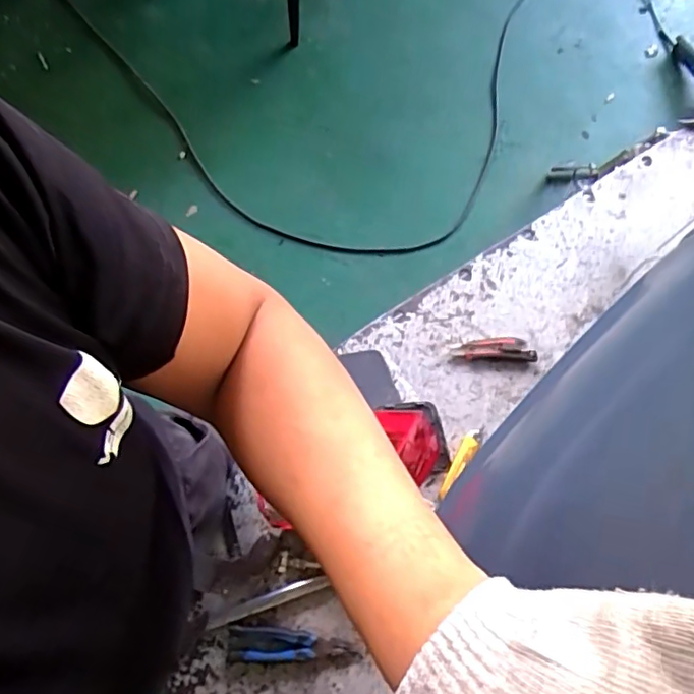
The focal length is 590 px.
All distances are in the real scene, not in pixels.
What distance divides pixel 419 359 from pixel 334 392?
699 mm

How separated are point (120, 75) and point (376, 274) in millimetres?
910

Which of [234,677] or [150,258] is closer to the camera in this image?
[150,258]

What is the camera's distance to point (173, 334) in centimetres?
33.2

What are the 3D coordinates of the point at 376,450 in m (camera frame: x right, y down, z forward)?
(0.016, 0.057, 0.329)

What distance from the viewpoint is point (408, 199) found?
171.8 cm

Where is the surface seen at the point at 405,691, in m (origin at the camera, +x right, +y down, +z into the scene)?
(0.024, 0.139, 0.239)

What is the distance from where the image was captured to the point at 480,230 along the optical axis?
5.510 feet

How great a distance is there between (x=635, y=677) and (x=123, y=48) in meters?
1.907

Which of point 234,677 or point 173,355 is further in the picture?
point 234,677

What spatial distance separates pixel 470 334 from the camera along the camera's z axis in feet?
3.500

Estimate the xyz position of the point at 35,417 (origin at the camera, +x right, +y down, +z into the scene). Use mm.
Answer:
(-133, 30, 252)

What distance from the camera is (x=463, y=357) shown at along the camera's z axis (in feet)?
3.452

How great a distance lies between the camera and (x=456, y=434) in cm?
102.4

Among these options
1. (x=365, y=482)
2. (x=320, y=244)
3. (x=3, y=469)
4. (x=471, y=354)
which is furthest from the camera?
(x=320, y=244)

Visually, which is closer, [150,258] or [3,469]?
[3,469]

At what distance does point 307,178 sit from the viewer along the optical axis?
166.5cm

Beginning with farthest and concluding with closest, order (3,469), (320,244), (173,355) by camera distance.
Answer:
(320,244) > (173,355) > (3,469)

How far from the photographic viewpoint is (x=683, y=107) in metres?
1.851

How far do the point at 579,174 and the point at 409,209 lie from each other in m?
0.462

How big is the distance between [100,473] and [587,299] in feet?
3.251

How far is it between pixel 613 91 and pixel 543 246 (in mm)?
1016

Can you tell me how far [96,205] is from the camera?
290mm
